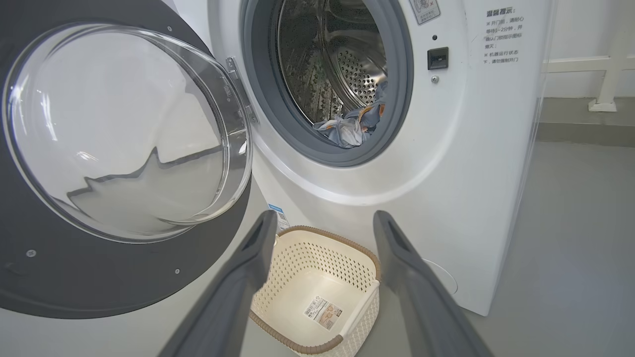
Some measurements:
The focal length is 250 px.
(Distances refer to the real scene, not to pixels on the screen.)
Question: Find the distance between the point at column 565, row 36 and the point at column 470, row 73.
Answer: 798mm

Question: Camera distance of the point at column 582, row 252?
Answer: 468mm

Question: Calculate the distance from the point at column 475, row 250 to the point at column 552, row 337.
Answer: 222mm

Question: Give an estimate of the distance between the point at column 317, row 249 and the point at column 582, row 252.
Answer: 549mm

Question: What is the depth value of the point at column 575, row 118?
Answer: 687mm

Question: In this picture, how far from the camera is the point at column 470, row 73?
Answer: 230mm

Question: Camera-to-point at column 475, row 250 range?
Answer: 340mm

